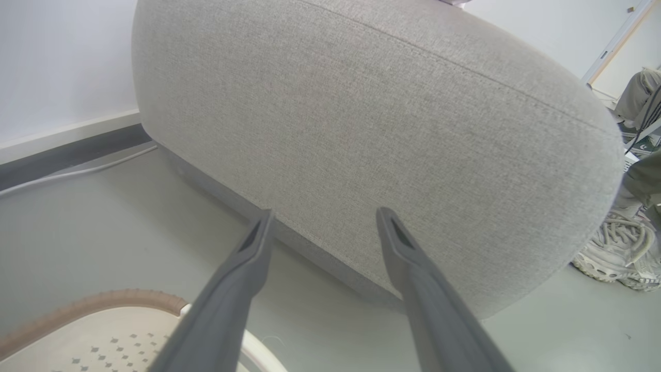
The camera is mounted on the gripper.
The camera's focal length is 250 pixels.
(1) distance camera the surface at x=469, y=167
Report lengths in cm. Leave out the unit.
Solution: 18.7
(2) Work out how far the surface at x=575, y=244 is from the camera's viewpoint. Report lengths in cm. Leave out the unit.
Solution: 19.7
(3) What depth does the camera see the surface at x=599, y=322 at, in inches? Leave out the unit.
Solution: 18.8
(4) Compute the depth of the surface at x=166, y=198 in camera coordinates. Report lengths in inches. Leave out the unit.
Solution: 17.0
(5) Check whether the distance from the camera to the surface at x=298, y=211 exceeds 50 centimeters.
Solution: No.
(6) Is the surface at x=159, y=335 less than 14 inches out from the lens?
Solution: Yes.
